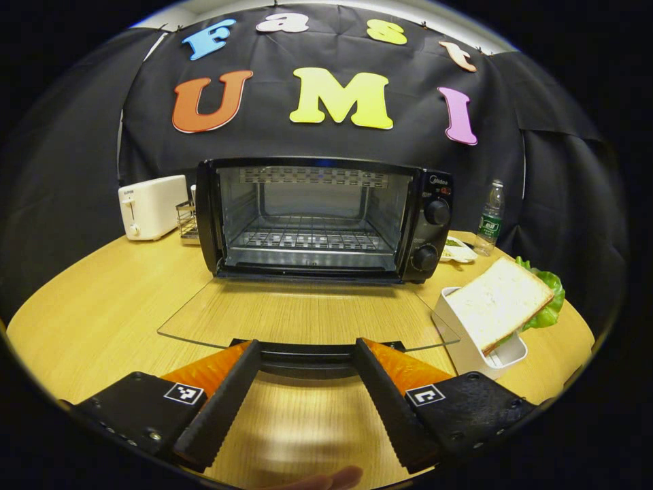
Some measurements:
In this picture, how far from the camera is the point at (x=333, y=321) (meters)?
About 0.238 meters
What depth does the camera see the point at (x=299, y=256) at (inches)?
About 12.1 inches
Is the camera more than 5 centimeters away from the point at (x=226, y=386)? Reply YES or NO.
YES
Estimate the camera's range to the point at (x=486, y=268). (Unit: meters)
About 0.372 meters
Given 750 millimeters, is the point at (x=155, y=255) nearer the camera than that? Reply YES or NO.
YES
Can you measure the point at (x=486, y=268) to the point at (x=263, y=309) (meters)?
About 0.439 meters
